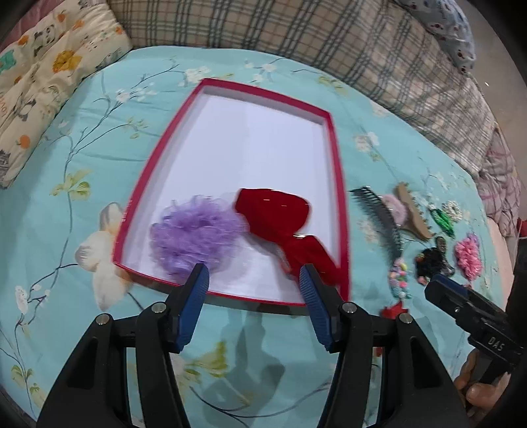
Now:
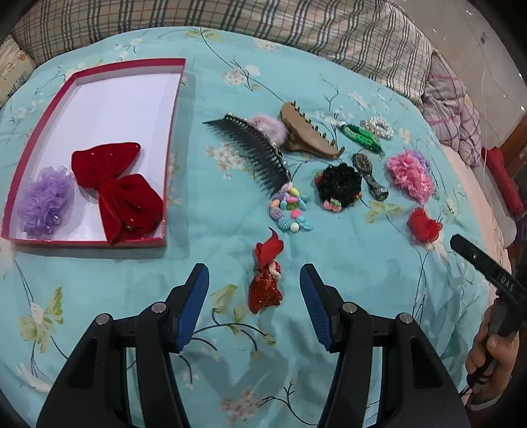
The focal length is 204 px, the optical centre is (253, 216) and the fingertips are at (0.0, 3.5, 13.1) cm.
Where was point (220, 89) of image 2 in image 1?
[353, 153]
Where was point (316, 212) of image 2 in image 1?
[414, 284]
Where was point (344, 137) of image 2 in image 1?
[432, 219]
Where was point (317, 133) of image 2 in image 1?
[420, 217]
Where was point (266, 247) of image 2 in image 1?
[394, 311]
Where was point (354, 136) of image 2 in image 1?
[438, 219]
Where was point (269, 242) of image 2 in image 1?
[392, 306]
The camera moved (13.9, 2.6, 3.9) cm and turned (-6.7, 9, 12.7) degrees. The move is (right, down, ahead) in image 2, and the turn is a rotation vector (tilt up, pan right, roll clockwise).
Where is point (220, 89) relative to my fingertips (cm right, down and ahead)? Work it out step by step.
Match in image 1: (353, 153)
Lens distortion: too large to triangulate
Depth ≈ 26.2 cm
Right of the camera ≈ -5.0 cm
Down from the camera ≈ -19.2 cm
Offset = (right, down, depth) - fingertips = (-5.0, -19.2, 26.2) - (0.0, 3.5, 13.1) = (-5.0, -22.7, 13.1) cm
Would closing now pinch that exact spot? no
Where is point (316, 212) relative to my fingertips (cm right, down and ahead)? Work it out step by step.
Match in image 1: (414, 284)
Lens distortion: too large to triangulate
Depth ≈ 21.6 cm
Right of the camera = (x - centre x) · depth / focal length = (316 - 253) · 21.6 / 204 = 6.7 cm
Down from the camera = (y - centre y) · depth / focal length = (212 - 216) · 21.6 / 204 = -0.4 cm
Offset = (right, down, depth) - fingertips = (6.7, -0.4, 21.6) - (0.0, 3.5, 13.1) = (6.7, -3.9, 8.5) cm
Would closing now pinch that exact spot? no
